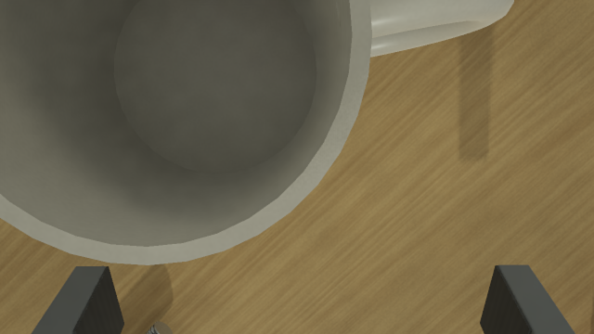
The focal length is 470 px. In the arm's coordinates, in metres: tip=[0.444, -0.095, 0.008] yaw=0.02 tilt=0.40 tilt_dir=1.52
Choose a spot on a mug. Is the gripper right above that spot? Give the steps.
Mug: pixel (187, 112)
Spot straight below the gripper: (299, 267)
Offset right in the image ≈ -0.035 m
Offset up in the image ≈ 0.054 m
Image right, in the arm's axes = (cos(yaw), sin(yaw)) = (cos(0.02), sin(0.02)) = (1.000, 0.020)
Image up, in the arm's axes = (-sin(yaw), cos(yaw)) = (-0.020, 1.000)
Move = offset right × image right + offset up × image up = -0.035 × (1.000, 0.020) + 0.054 × (-0.020, 1.000) = (-0.036, 0.053) m
New position = tip + move = (0.444, -0.095) + (-0.036, 0.053) = (0.408, -0.042) m
Length of the move = √((-0.036)² + 0.053²) = 0.064 m
Lined up (within 0.02 m)? 0.064 ≥ 0.02, so no
